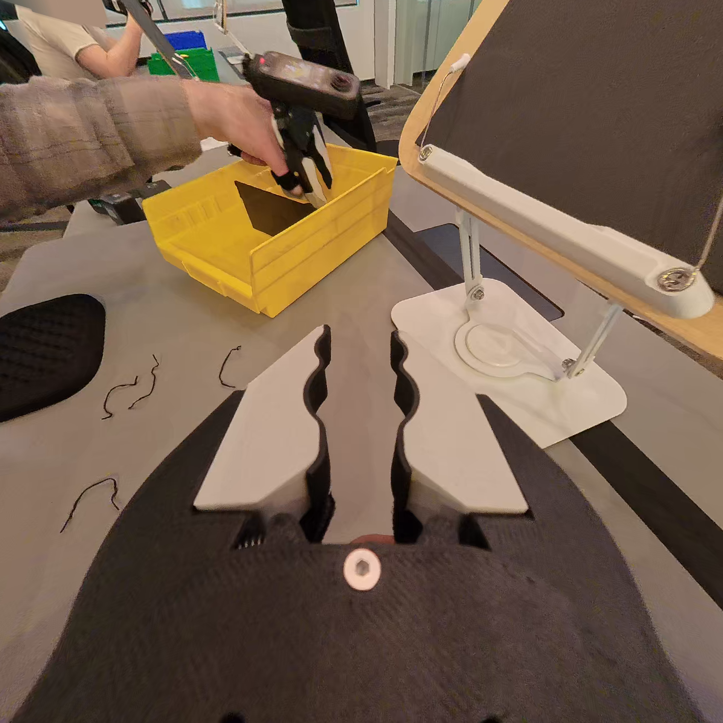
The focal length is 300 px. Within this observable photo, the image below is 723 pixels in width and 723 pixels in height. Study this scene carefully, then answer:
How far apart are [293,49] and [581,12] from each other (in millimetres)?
5173

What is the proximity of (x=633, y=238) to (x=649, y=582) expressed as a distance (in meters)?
0.230

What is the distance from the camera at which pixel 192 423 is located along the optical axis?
0.302 m

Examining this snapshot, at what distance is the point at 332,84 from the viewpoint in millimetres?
332

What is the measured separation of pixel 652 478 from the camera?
25.1 cm

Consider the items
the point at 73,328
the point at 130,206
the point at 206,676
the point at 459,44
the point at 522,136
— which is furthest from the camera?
the point at 130,206

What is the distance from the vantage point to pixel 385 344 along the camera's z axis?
355mm

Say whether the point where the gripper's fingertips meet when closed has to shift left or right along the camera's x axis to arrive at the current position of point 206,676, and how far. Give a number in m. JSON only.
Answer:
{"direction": "left", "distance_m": 0.020}

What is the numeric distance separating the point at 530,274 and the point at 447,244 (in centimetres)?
13.1

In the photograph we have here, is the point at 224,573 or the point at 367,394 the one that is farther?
the point at 367,394

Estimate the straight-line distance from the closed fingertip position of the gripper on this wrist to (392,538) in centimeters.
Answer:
17.2

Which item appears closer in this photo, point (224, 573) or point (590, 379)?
point (224, 573)

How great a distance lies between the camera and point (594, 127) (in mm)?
180

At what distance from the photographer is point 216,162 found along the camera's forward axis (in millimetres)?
906

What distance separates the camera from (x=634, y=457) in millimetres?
262

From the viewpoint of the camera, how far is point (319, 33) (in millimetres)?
875

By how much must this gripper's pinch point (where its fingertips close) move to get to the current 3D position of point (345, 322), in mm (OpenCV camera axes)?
(-21, -34, 230)

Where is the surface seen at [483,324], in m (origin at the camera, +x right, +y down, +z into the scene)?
(0.142, -0.043, 0.353)

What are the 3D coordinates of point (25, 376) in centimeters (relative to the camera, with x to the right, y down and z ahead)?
(-36.2, 1.6, 32.7)

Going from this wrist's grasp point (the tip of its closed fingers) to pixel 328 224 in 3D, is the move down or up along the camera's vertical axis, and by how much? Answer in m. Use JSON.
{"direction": "up", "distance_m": 0.157}

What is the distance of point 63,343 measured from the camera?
0.356m

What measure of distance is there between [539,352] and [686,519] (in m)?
0.172

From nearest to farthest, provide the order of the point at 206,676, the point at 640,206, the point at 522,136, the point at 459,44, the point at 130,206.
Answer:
1. the point at 206,676
2. the point at 640,206
3. the point at 522,136
4. the point at 459,44
5. the point at 130,206

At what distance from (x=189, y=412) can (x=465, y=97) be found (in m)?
0.376

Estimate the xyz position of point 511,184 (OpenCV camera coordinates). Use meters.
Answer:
(0.102, -0.120, 0.206)

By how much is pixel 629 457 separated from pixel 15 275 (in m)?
0.835

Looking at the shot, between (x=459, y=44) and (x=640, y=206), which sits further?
(x=459, y=44)
